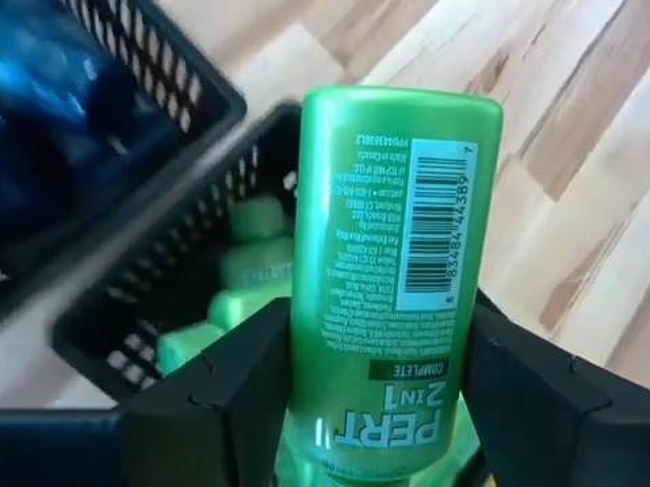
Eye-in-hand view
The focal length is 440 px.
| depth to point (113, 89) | 0.148 m |
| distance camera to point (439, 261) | 0.077 m |
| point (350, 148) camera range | 0.073 m |
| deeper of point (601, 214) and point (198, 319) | point (601, 214) |
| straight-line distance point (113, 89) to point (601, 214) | 0.287 m |
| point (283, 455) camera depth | 0.154 m |
